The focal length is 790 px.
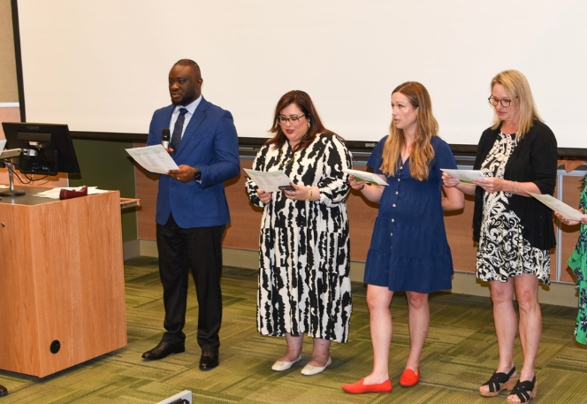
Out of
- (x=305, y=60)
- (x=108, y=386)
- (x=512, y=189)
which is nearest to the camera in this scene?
(x=512, y=189)

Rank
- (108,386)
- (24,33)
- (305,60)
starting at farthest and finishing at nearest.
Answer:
1. (24,33)
2. (305,60)
3. (108,386)

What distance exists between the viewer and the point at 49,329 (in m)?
4.22

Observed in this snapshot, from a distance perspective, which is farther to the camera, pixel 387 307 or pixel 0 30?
pixel 0 30

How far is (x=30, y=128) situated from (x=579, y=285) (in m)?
3.07

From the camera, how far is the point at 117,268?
4.60 m

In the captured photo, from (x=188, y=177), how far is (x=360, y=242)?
8.37ft

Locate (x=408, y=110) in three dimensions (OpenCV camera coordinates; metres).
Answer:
(0.54, -0.42, 3.66)

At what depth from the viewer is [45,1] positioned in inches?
236

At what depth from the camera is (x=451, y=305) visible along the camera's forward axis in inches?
224

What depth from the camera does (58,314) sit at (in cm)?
426

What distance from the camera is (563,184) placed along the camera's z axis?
5.41 m

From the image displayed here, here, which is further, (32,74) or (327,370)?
(32,74)

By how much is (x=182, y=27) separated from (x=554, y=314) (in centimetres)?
323

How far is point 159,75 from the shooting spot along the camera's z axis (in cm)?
557

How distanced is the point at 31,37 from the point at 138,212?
194 cm

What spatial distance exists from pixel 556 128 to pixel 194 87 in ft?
6.42

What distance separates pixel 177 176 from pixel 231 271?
286 centimetres

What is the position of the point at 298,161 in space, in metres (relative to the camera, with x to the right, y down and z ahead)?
(0.03, -0.21, 3.98)

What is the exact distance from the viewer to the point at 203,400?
155 inches

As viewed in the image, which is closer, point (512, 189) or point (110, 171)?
point (512, 189)

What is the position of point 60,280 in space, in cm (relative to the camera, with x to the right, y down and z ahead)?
(-125, 42, 424)

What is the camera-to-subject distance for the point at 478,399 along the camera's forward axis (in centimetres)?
385
